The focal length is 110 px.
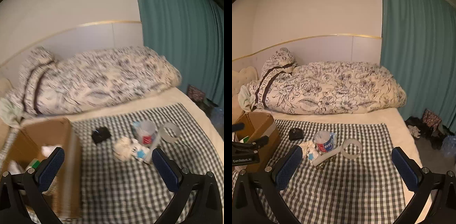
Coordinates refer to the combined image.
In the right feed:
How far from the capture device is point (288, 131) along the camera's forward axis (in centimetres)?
51.8

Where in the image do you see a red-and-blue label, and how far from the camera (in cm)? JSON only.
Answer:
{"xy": [325, 143], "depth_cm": 36.7}

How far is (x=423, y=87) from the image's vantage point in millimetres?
1211

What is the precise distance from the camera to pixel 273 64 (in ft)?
2.482

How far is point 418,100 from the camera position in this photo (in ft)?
4.379

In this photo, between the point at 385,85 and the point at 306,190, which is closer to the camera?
the point at 306,190

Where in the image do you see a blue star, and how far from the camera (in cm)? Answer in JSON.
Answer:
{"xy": [310, 156], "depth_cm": 35.5}

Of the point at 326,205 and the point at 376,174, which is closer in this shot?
the point at 326,205

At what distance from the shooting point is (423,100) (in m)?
1.325

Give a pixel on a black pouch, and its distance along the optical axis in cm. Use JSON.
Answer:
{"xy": [296, 134], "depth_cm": 46.4}

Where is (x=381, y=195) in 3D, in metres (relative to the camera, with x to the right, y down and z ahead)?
(0.113, 0.258, 0.242)

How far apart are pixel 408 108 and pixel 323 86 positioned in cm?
135.3

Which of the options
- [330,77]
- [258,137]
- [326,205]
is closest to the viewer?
[326,205]

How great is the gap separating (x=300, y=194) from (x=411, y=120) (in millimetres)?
1744

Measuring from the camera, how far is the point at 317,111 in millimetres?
622

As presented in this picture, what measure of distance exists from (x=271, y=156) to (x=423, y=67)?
5.704 feet

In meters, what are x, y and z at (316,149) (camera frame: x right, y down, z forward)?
(-0.118, 0.159, 0.428)

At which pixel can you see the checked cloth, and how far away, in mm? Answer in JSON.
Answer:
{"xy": [347, 181], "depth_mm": 301}

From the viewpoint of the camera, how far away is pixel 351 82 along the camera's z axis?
2.291 ft

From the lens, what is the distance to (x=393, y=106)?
0.699 m

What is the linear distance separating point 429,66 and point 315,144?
63.67 inches
